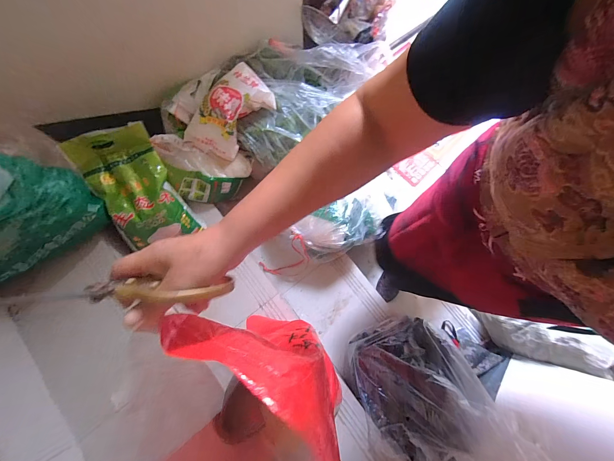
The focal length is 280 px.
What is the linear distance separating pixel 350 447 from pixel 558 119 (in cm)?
94.6

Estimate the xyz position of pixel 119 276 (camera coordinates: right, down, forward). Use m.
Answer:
(-0.188, 0.046, 0.281)

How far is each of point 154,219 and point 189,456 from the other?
22.02 inches

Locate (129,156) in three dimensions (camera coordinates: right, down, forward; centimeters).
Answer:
(-47.1, -19.6, 74.2)

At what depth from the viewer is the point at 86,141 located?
0.69 metres

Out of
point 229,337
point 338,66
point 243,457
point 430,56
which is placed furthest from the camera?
point 338,66

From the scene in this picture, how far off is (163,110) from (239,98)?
231 millimetres

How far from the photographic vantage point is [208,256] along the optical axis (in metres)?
0.27

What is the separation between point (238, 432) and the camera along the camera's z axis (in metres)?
0.54

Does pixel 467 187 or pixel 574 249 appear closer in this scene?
pixel 574 249

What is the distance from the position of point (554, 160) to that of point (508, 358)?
115.2 centimetres

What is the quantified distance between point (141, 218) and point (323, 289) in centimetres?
65.6

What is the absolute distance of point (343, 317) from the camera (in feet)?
3.45

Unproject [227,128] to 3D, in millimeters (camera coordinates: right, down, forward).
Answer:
(-237, -303, 831)

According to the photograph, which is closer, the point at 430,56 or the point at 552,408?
the point at 430,56

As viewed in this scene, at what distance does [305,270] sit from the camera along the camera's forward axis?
3.479 ft

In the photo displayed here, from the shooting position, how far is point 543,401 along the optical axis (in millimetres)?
734

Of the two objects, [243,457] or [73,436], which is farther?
[73,436]

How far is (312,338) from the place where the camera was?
0.53 m

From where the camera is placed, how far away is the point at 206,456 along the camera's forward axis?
48.2cm

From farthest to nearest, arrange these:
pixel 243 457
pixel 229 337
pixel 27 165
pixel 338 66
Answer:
pixel 338 66
pixel 27 165
pixel 243 457
pixel 229 337

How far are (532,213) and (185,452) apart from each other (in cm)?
59.6

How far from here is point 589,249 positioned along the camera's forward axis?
0.19m
